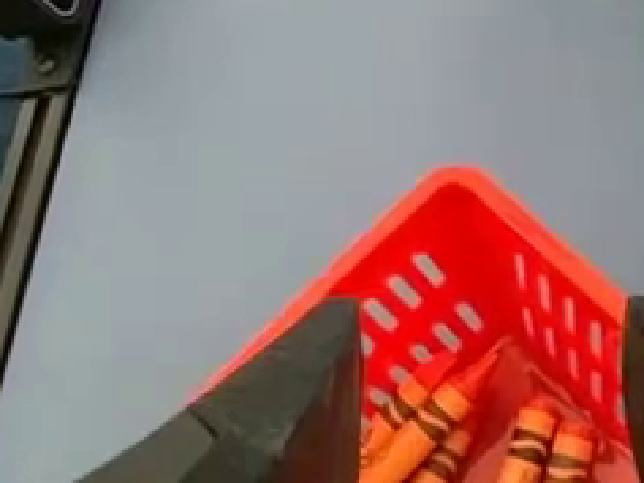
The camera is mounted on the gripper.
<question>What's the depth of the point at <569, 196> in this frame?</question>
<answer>Close to 0.225 m.</answer>
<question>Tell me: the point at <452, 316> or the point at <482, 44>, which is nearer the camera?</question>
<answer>The point at <452, 316>, it seems.</answer>
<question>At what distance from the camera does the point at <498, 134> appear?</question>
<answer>0.241 m, roughly.</answer>
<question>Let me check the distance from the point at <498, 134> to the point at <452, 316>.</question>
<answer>Approximately 0.064 m.</answer>
